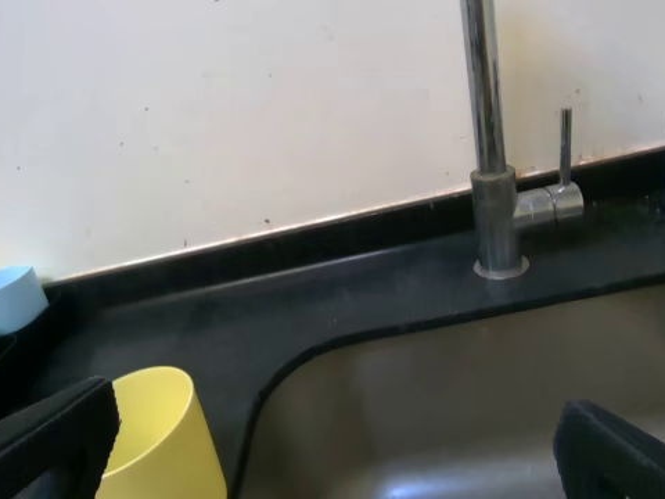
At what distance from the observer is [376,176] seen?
502mm

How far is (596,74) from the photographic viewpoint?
18.33 inches

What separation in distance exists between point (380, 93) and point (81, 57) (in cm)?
30.5

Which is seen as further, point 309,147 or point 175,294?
point 175,294

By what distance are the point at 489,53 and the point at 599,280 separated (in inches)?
8.30

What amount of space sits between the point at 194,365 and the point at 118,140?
256 millimetres

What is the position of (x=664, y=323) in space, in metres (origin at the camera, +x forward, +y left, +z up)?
(0.362, -0.269, -0.060)

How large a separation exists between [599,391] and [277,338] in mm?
284

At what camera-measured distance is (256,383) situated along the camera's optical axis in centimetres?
37.4

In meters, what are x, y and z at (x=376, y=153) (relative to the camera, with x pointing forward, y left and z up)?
(0.492, -0.047, 0.104)

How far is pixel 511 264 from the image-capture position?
42.3 centimetres

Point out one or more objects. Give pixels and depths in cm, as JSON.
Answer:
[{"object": "faucet", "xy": [491, 153], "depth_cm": 39.4}]

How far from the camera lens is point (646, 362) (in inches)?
14.54

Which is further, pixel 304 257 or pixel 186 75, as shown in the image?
pixel 304 257

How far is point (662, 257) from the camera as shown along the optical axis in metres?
0.391

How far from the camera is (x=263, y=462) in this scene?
322 millimetres

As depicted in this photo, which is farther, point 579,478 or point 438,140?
point 438,140

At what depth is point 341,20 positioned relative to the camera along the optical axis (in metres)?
0.441
